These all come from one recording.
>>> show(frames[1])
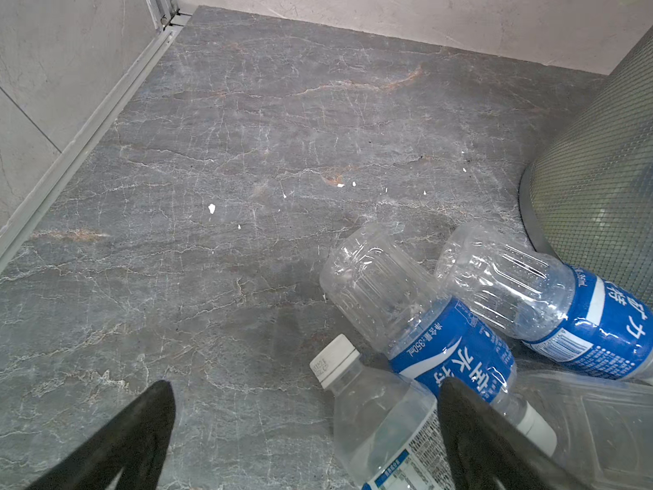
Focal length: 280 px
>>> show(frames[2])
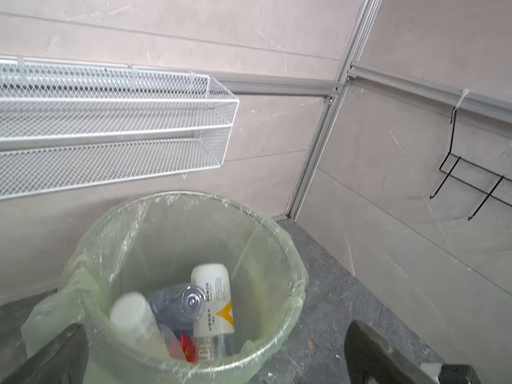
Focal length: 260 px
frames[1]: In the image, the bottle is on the right.
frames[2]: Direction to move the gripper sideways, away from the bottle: right.
